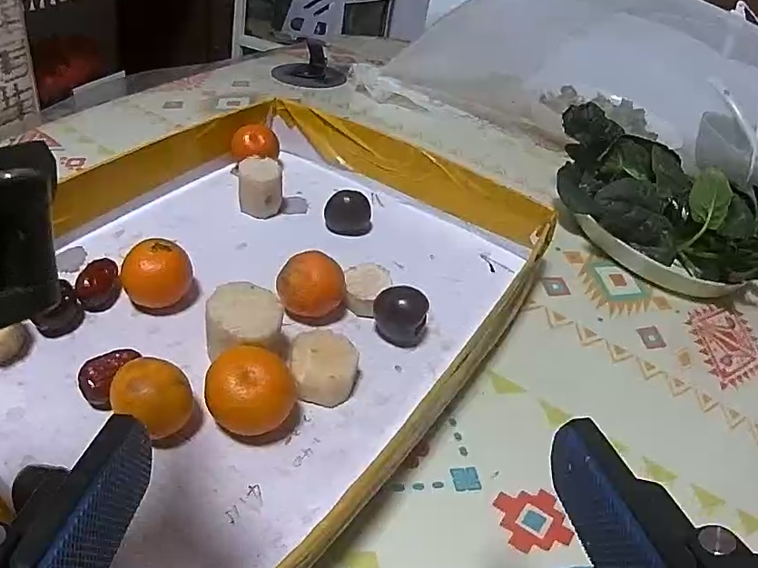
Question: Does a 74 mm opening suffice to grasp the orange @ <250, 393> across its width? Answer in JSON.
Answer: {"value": true}

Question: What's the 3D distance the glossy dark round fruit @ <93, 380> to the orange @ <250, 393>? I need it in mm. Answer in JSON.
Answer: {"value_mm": 69}

